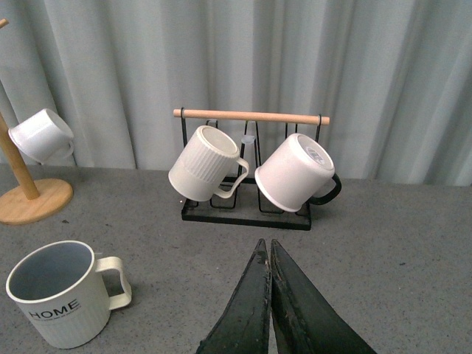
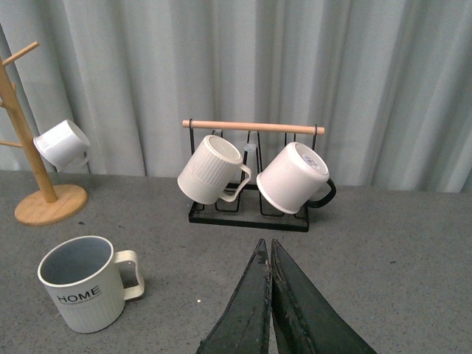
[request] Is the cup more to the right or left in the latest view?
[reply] left
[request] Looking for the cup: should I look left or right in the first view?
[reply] left
